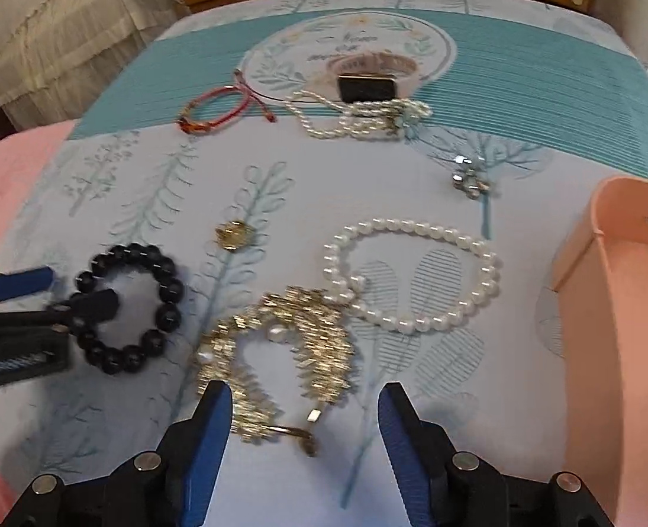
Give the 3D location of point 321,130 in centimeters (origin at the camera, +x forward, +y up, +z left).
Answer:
(21.3, 8.2, 0.1)

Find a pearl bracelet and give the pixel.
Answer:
[412, 276]

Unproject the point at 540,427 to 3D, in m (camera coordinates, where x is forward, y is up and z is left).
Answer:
(0.109, -0.058, -0.083)

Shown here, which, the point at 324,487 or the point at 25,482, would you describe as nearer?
the point at 324,487

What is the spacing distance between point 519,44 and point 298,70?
18.7cm

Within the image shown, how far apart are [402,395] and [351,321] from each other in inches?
1.83

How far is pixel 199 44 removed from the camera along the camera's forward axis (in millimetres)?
358

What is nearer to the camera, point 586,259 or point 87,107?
point 586,259

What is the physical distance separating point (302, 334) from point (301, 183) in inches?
3.39

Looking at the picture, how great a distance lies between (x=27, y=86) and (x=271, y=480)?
80.53 inches

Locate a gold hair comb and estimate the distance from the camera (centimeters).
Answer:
[281,353], 14.8 centimeters

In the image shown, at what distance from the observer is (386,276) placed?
6.08 inches

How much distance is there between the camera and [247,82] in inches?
10.63

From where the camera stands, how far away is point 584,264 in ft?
0.356

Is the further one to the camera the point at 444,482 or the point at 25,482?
the point at 25,482

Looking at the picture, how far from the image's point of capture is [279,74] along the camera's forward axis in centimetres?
26.3

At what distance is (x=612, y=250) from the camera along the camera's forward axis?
0.120 m

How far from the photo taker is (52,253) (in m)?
0.231

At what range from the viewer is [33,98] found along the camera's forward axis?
126.3 centimetres
